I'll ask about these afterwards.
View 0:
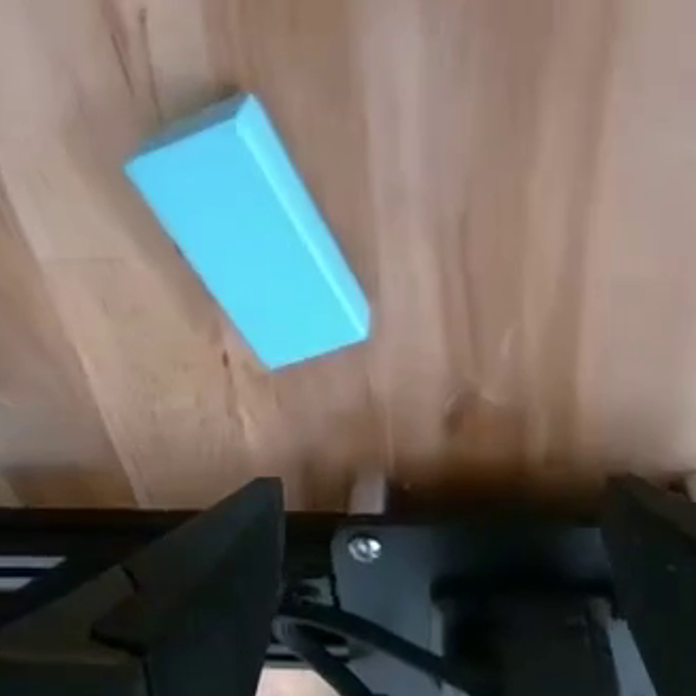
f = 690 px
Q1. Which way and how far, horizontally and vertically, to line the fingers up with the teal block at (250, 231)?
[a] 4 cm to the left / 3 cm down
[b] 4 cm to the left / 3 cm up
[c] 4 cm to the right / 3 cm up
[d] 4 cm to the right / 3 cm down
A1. [b]

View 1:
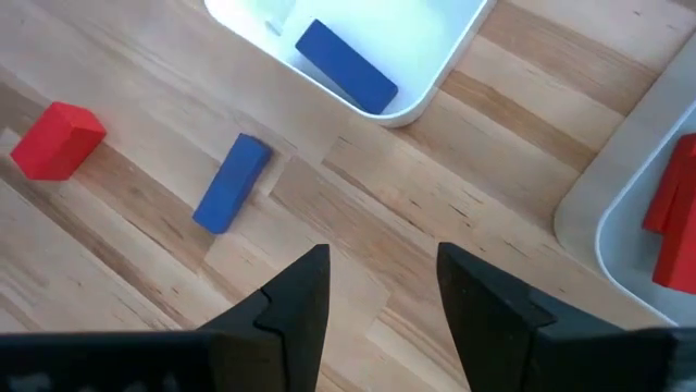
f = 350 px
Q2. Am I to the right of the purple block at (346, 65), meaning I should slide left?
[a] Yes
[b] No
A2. [a]

